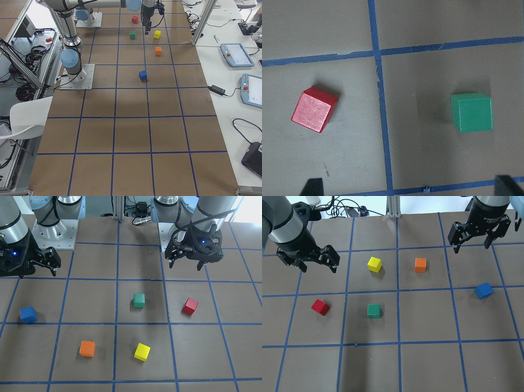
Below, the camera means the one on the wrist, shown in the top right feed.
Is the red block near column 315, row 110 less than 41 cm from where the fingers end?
yes

